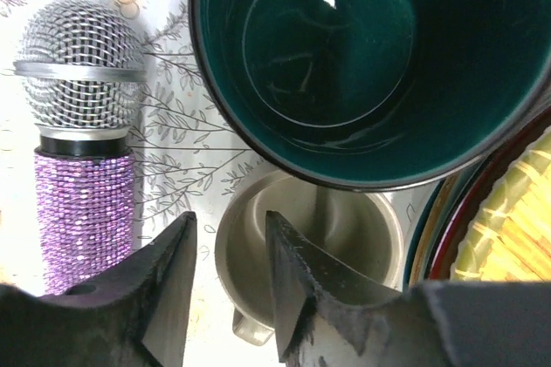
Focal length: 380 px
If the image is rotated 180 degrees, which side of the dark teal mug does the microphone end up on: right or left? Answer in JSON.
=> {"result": "right"}
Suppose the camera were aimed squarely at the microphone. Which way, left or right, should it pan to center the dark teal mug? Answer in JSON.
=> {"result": "right"}
